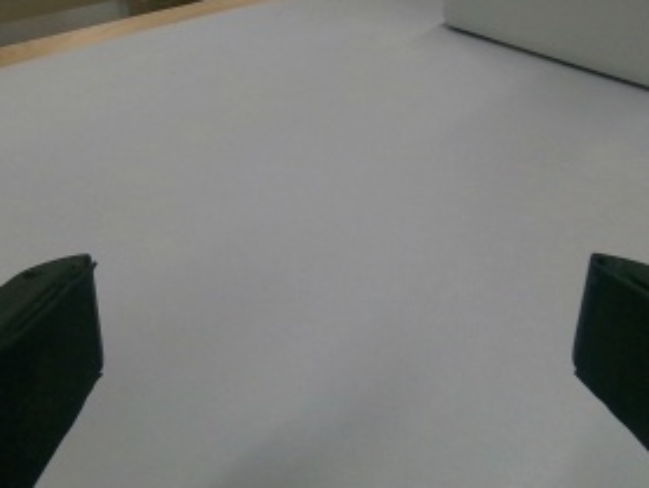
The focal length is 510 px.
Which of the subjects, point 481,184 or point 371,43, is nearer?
point 481,184

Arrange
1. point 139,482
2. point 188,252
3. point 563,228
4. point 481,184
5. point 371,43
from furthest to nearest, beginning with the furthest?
1. point 371,43
2. point 481,184
3. point 563,228
4. point 188,252
5. point 139,482

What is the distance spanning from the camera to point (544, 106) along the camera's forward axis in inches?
13.01

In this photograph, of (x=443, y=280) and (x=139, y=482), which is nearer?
(x=139, y=482)

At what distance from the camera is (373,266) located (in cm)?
20.6

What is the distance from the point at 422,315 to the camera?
0.189m

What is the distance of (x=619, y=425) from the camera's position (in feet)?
0.528

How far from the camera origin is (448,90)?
0.340 m

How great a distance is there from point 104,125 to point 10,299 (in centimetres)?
23.0

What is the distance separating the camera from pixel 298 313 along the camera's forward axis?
0.184 metres

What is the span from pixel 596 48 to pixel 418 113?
0.152m

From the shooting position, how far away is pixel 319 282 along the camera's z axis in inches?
7.73

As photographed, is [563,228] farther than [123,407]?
Yes

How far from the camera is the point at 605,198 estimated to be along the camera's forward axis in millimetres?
256

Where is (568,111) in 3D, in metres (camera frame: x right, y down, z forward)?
(0.150, -0.082, 0.327)

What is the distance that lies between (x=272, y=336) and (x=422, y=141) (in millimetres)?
159

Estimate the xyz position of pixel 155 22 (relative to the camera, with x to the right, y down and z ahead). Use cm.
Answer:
(-15.6, -20.5, 45.9)

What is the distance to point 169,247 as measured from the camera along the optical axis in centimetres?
20.4

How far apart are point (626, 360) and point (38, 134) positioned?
280 mm

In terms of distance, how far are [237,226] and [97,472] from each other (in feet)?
0.368

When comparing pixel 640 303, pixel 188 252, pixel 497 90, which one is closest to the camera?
pixel 640 303

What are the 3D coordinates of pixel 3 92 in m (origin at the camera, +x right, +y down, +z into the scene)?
(-0.197, -0.093, 0.296)

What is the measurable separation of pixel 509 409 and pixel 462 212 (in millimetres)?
101
